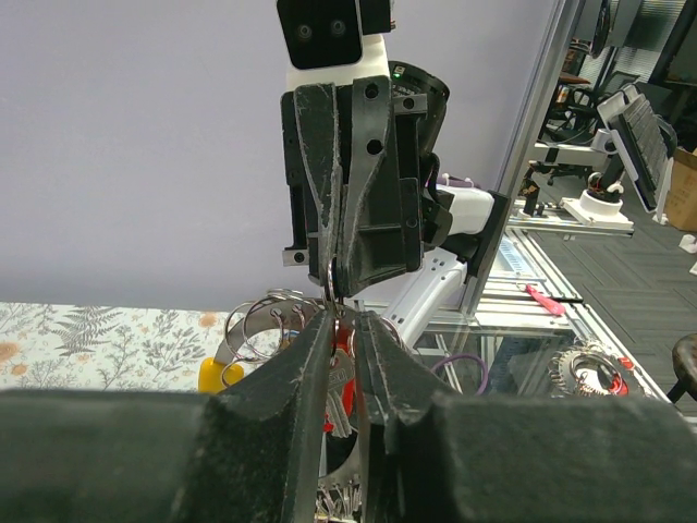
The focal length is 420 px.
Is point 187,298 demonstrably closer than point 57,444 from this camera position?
No

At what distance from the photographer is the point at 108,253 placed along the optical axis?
74.9cm

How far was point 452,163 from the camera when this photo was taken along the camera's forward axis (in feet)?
2.29

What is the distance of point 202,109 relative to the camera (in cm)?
63.4

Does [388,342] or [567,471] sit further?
[388,342]

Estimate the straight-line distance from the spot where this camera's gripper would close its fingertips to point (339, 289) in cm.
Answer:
1.2

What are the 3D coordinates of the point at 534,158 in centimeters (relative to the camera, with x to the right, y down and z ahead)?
(34.3, -20.4, 78.9)

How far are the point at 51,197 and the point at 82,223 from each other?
2.33 inches

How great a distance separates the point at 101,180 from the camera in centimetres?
68.1

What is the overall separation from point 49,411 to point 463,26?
0.68 meters

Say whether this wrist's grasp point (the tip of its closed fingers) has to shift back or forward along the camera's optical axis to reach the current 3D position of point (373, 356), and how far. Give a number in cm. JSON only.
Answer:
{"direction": "back", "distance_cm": 4.8}

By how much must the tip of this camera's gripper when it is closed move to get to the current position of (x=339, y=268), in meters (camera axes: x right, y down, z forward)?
(-0.001, -0.018, 0.004)

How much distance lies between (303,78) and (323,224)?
114 millimetres

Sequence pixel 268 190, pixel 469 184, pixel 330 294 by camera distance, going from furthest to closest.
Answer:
pixel 268 190 > pixel 469 184 > pixel 330 294

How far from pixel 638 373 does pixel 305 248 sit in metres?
0.77

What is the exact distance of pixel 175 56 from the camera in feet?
1.94

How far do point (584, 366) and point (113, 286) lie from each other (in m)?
0.87

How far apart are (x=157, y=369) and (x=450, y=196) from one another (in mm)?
509

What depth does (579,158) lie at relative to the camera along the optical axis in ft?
2.65

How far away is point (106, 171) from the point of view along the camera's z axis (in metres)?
0.67

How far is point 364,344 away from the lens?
4.37 inches

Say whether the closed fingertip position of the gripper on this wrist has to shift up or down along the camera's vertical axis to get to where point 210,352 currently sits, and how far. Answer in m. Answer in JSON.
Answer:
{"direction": "down", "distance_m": 0.120}

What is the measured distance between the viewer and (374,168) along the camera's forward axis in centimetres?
19.0

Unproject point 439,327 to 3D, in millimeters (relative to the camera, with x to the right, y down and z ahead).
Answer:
(171, 117, 825)

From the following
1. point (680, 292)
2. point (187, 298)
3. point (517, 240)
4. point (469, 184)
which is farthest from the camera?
point (680, 292)

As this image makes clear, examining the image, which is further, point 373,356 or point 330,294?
point 330,294

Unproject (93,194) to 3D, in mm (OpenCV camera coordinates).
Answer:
(-426, -120, 692)
